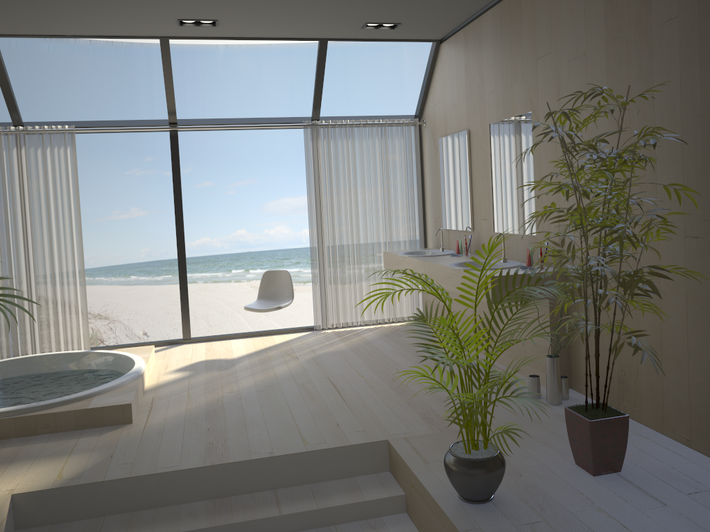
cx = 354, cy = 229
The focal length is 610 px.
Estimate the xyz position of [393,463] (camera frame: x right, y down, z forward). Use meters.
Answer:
(0.20, 1.23, 3.21)

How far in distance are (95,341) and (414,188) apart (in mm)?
11533

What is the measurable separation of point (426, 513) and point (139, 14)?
3.91m

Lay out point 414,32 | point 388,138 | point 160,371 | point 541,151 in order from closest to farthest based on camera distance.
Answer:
point 541,151 → point 160,371 → point 414,32 → point 388,138

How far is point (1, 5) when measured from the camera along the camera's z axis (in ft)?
13.9

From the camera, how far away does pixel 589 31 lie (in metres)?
3.57

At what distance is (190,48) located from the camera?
51.5 ft

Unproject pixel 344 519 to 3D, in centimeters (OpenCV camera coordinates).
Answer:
(-5, 140, 296)

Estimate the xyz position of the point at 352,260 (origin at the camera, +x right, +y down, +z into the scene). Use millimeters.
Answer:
(-24, 319, 6195)

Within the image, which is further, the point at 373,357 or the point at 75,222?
the point at 75,222

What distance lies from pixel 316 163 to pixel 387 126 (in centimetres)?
82

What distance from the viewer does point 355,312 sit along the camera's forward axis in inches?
245

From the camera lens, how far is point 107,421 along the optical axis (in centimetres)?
371

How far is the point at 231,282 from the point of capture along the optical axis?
1613 centimetres

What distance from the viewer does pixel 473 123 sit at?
5.16 m

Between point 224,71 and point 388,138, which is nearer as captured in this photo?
point 388,138

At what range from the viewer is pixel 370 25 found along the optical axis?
5.21 m

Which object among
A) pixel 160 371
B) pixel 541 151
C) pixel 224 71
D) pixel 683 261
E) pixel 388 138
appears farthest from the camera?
pixel 224 71

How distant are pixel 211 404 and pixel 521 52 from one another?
10.6 ft

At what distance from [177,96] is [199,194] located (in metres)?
2.54

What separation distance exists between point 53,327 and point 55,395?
1.37 metres

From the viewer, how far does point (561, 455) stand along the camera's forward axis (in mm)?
2983

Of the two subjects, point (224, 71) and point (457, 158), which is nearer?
point (457, 158)
